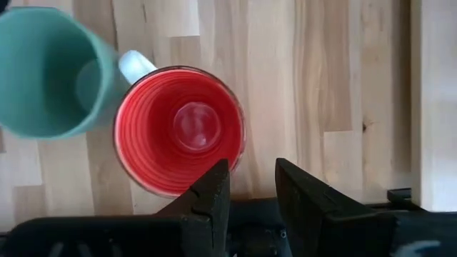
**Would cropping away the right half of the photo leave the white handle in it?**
yes

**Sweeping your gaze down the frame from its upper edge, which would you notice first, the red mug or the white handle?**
the white handle

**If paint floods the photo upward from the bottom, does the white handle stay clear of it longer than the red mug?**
yes

